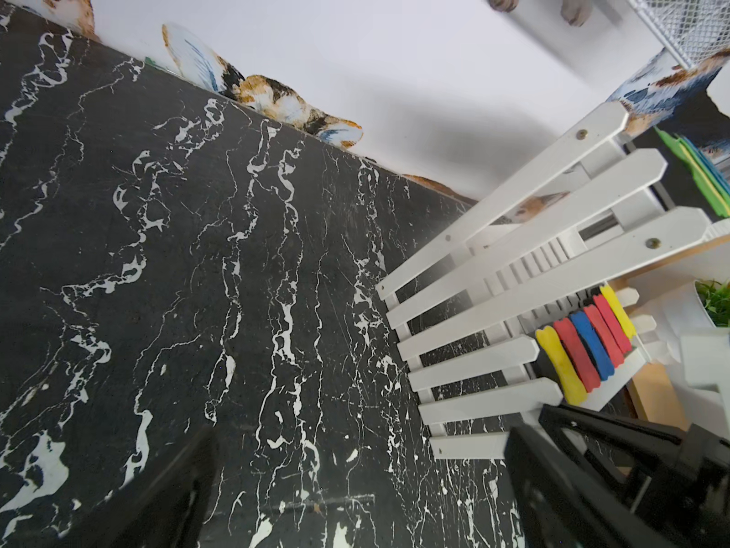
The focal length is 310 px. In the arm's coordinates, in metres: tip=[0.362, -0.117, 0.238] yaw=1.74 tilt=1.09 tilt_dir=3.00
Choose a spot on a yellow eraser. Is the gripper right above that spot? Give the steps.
Yellow eraser: pixel (548, 337)
Spot straight below the gripper: (232, 454)
Gap right in the image ≈ 0.257 m
Gap up in the image ≈ 0.096 m
Image right, in the arm's axes = (cos(yaw), sin(yaw)) = (cos(1.74), sin(1.74)) = (-0.168, 0.986)
Image up, in the arm's axes = (-sin(yaw), cos(yaw)) = (-0.986, -0.168)
Move = gap right * image right + gap up * image up = 0.257 * (-0.168, 0.986) + 0.096 * (-0.986, -0.168) = (-0.138, 0.237) m
Target = tip + move = (0.362, -0.117) + (-0.138, 0.237) = (0.224, 0.120) m
Distance to move = sqrt((-0.138)^2 + 0.237^2) = 0.274 m
Lined up (within 0.02 m)? 0.274 >= 0.02, so no
